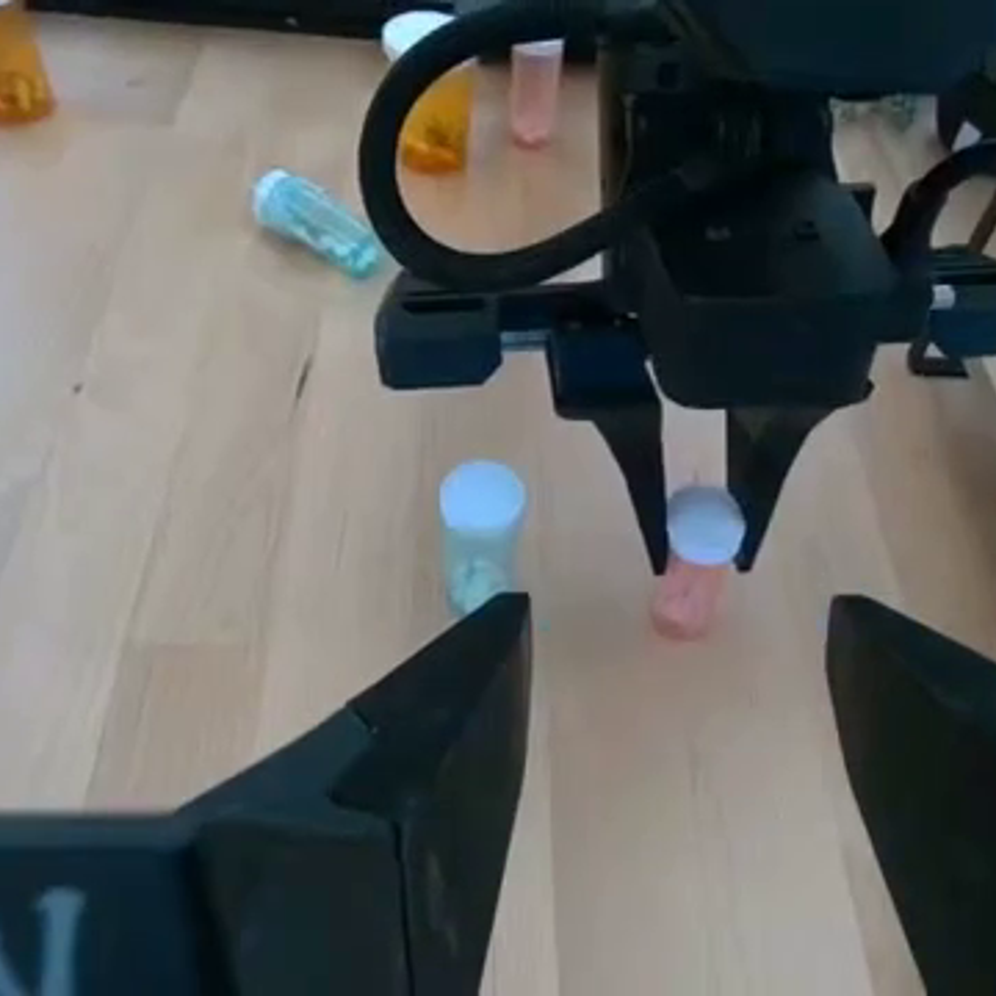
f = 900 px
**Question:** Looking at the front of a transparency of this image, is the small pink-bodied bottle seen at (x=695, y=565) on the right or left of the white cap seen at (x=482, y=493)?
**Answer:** Right.

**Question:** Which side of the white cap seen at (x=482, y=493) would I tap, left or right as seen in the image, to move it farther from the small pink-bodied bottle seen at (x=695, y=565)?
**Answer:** Right.

